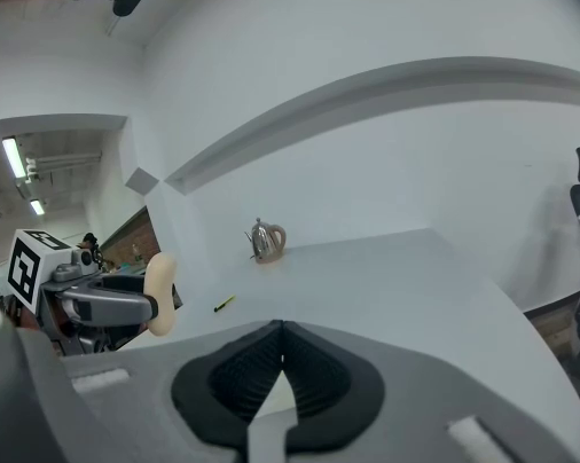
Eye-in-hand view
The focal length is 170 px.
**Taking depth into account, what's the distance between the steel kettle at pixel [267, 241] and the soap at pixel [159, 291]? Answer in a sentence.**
They're about 29.2in apart.

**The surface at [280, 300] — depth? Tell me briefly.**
19.3in or so.

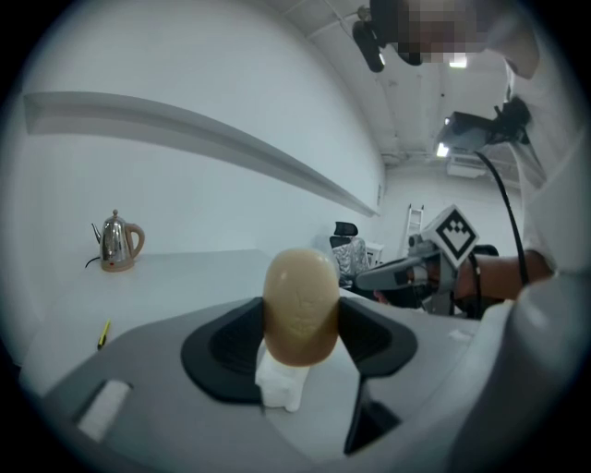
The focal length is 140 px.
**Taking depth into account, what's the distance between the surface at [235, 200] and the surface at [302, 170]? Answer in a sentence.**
They're about 25.3in apart.

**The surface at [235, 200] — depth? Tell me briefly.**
32.6in or so.

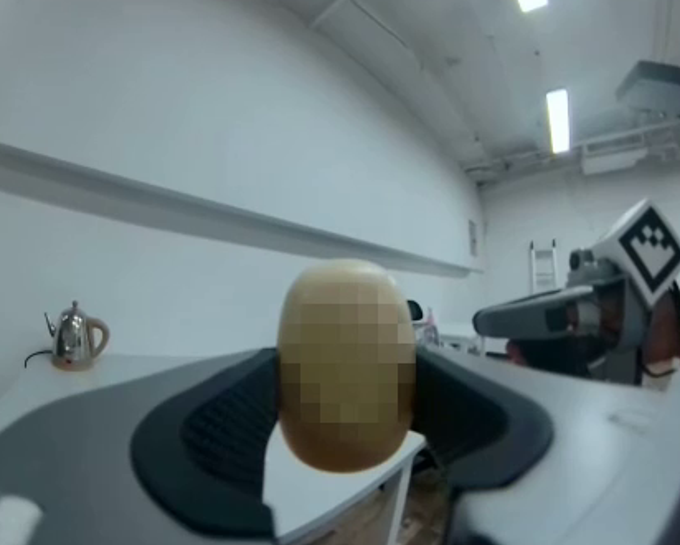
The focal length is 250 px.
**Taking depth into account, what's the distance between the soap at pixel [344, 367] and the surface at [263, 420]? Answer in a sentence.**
They're about 1.4in apart.

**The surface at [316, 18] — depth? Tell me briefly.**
48.6in or so.

